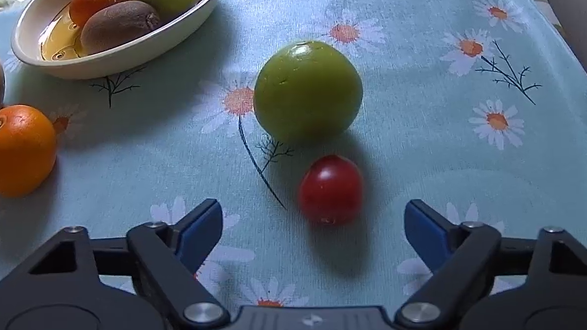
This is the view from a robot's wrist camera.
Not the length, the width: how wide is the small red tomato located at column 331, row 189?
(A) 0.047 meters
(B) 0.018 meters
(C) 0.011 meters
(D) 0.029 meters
(D) 0.029 meters
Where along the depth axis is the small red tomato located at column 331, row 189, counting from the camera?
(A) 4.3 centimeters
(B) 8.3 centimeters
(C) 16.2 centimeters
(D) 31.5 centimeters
(C) 16.2 centimeters
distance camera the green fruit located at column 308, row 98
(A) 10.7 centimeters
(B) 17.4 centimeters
(B) 17.4 centimeters
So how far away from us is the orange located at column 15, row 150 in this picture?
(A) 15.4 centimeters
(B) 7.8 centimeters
(A) 15.4 centimeters
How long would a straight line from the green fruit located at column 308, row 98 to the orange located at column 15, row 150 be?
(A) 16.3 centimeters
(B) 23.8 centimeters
(A) 16.3 centimeters
